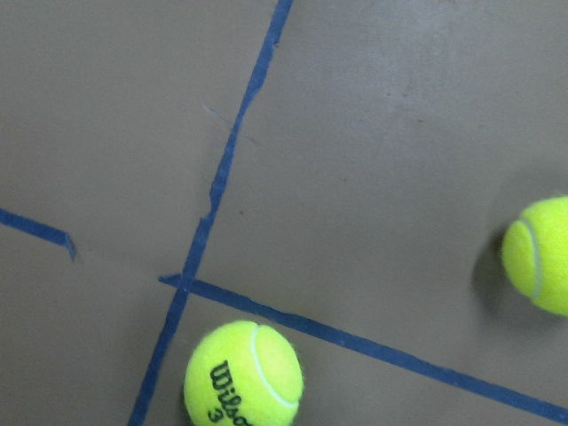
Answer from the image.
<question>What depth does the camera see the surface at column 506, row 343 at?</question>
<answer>approximately 26.7 centimeters</answer>
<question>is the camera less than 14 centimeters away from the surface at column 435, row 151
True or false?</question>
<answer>false</answer>
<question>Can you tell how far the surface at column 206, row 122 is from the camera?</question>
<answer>approximately 28.6 centimeters</answer>
